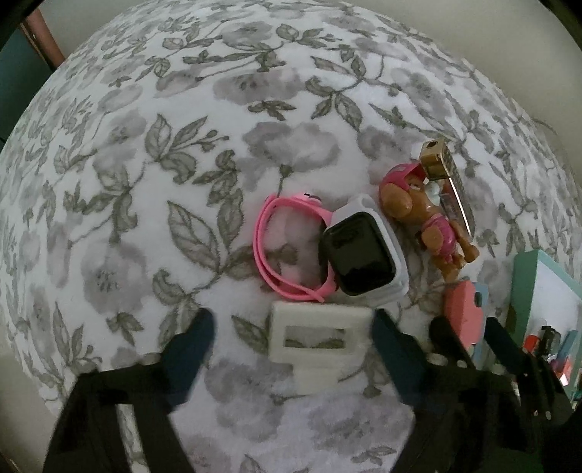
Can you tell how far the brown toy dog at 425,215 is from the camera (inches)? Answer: roughly 4.7 inches
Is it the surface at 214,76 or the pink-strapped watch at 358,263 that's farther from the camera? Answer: the surface at 214,76
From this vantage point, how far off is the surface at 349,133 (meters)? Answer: roughly 0.165 meters
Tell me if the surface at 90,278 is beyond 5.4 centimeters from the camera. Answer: yes
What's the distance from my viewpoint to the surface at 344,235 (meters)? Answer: roughly 0.112 meters
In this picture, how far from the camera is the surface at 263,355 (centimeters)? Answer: roughly 12.9 centimeters
